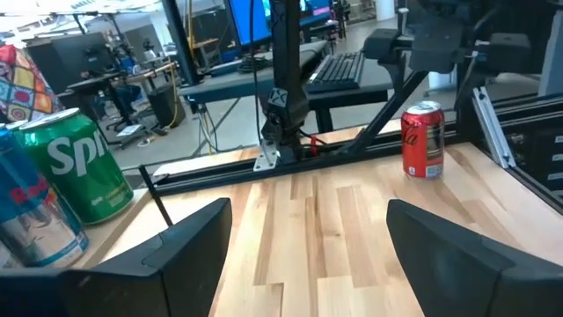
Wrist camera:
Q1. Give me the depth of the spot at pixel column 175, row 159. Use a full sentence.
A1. Seen from the camera, the spot at pixel column 175, row 159 lies at a depth of 3191 millimetres.

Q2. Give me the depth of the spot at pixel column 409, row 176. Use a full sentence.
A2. Seen from the camera, the spot at pixel column 409, row 176 lies at a depth of 510 millimetres.

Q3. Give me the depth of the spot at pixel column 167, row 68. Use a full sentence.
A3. Seen from the camera, the spot at pixel column 167, row 68 lies at a depth of 4872 millimetres.

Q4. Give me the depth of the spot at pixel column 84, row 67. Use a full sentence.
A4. Seen from the camera, the spot at pixel column 84, row 67 lies at a depth of 3920 millimetres.

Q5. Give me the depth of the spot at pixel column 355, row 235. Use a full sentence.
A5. Seen from the camera, the spot at pixel column 355, row 235 lies at a depth of 417 millimetres.

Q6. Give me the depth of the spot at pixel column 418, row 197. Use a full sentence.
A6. Seen from the camera, the spot at pixel column 418, row 197 lies at a depth of 456 millimetres.

